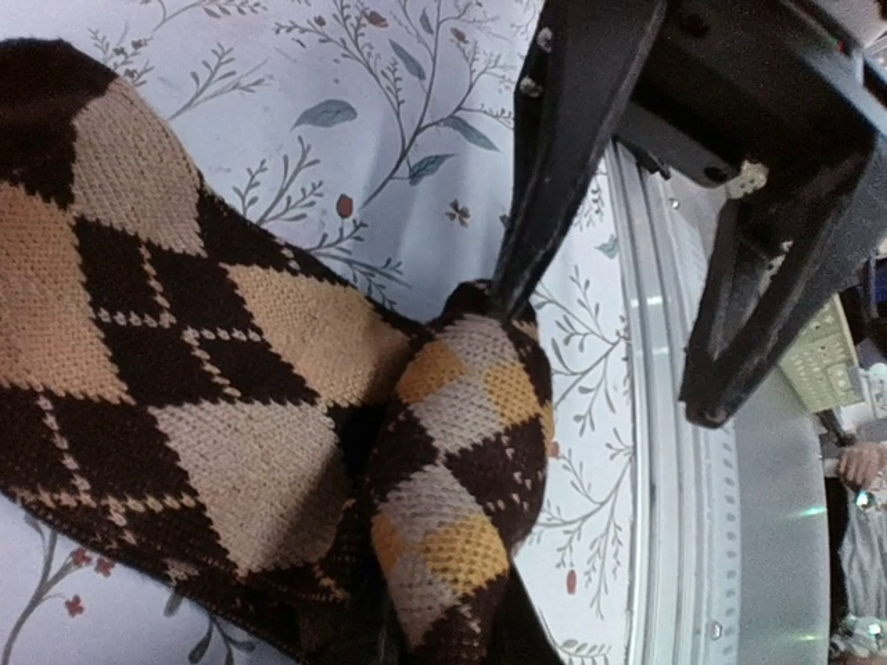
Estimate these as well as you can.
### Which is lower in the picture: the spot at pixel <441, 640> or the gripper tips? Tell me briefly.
The spot at pixel <441, 640> is lower in the picture.

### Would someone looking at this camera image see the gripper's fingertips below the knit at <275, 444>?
Yes.

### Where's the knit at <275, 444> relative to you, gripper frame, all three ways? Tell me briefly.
3.2 centimetres left, 3.0 centimetres up and 0.5 centimetres forward in the gripper frame.

